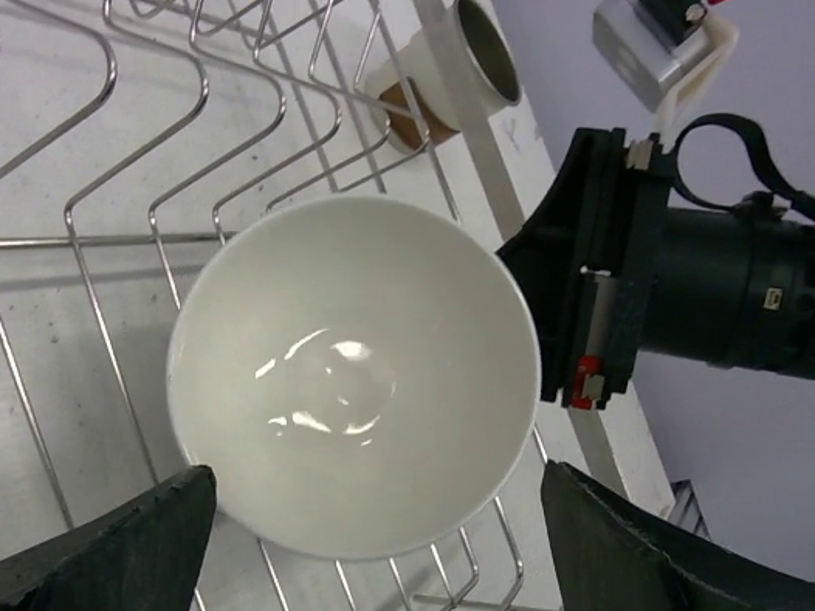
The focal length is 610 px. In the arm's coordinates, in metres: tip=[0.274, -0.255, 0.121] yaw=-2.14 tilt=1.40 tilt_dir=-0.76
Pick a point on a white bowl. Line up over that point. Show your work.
White bowl: pixel (354, 371)
Where the gripper would land: (154, 538)
Gap right in the image ≈ 0.013 m
Gap up in the image ≈ 0.041 m
Image right, in the arm's axes = (cos(yaw), sin(yaw)) = (cos(-2.14), sin(-2.14)) = (-0.539, -0.842)
Image up, in the arm's axes = (-sin(yaw), cos(yaw)) = (0.842, -0.539)
Move = gap right × image right + gap up × image up = 0.013 × (-0.539, -0.842) + 0.041 × (0.842, -0.539) = (0.028, -0.033) m
Goal = tip + move = (0.274, -0.255) + (0.028, -0.033) = (0.302, -0.288) m
Length of the move = √(0.028² + (-0.033)²) = 0.043 m
Lined up before the move (within 0.02 m)? 0.043 ≥ 0.02, so no
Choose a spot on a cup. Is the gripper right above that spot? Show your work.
Cup: pixel (498, 96)
Where the gripper would land: (154, 538)
Gap right in the image ≈ 0.126 m
Gap up in the image ≈ 0.285 m
Image right, in the arm's axes = (cos(yaw), sin(yaw)) = (cos(-2.14), sin(-2.14)) = (-0.539, -0.842)
Image up, in the arm's axes = (-sin(yaw), cos(yaw)) = (0.842, -0.539)
Move = gap right × image right + gap up × image up = 0.126 × (-0.539, -0.842) + 0.285 × (0.842, -0.539) = (0.172, -0.260) m
Goal = tip + move = (0.274, -0.255) + (0.172, -0.260) = (0.446, -0.515) m
Length of the move = √(0.172² + (-0.260)²) = 0.312 m
Lined up (within 0.02 m)? 0.312 ≥ 0.02, so no
